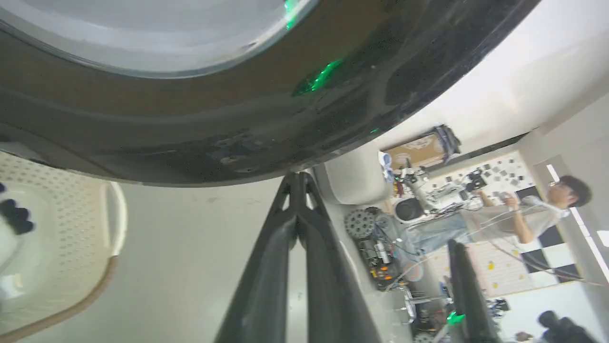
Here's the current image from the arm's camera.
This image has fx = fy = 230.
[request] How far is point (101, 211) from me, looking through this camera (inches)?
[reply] Roughly 13.5 in.
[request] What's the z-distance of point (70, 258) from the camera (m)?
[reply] Roughly 0.339 m.
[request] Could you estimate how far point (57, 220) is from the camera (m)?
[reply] Roughly 0.359 m.
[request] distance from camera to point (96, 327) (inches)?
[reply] Roughly 14.6 in.
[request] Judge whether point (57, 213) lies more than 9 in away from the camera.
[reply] Yes.
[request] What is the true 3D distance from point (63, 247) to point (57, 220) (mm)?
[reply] Roughly 45 mm.
